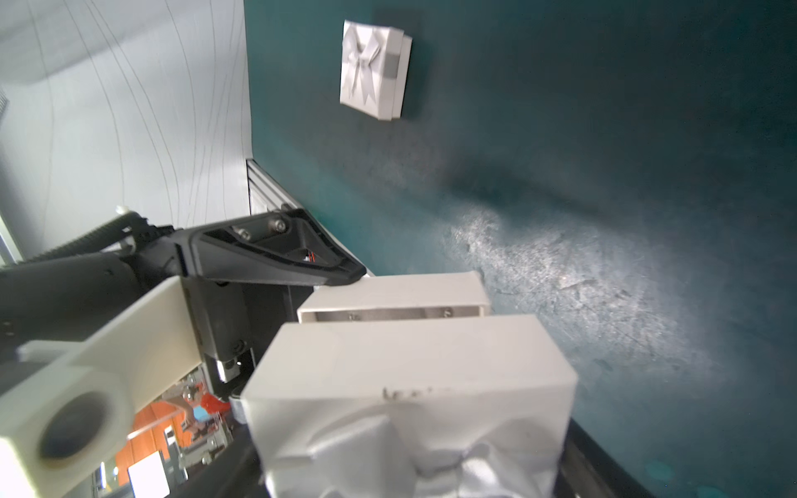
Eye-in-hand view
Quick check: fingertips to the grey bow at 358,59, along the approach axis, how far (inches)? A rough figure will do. roughly 11 in
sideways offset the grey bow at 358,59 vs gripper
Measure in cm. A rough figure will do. 5 cm to the left
